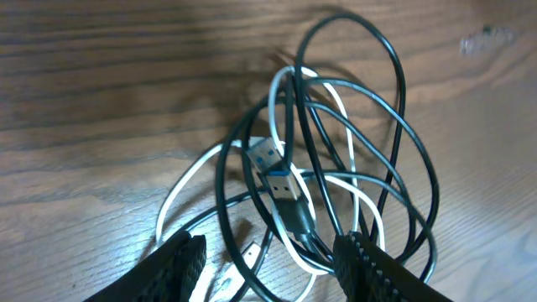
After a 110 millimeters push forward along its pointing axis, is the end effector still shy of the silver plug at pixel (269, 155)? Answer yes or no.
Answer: No
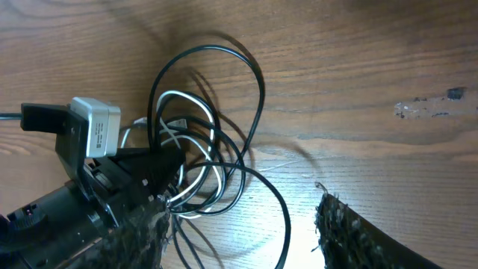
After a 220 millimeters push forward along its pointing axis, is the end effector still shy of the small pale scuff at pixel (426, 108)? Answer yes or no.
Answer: No
